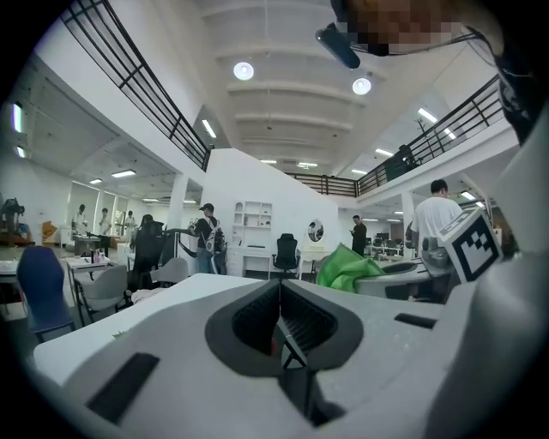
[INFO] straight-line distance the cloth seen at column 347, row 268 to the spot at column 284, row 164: 315.5 inches
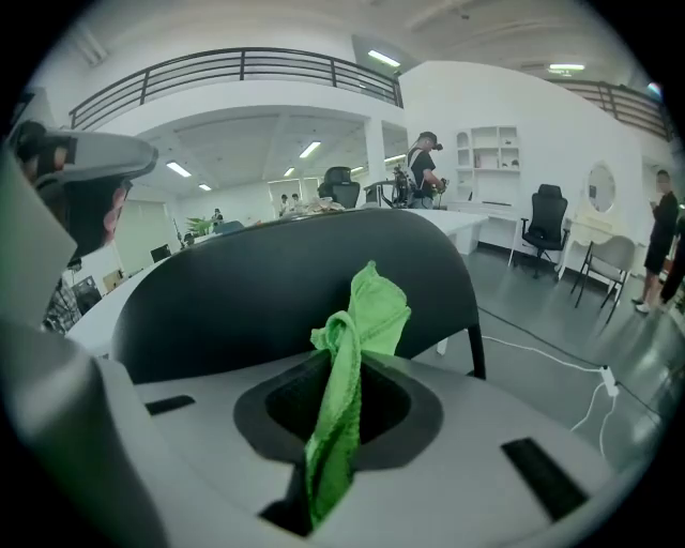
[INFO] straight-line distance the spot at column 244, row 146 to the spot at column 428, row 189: 149.1 inches
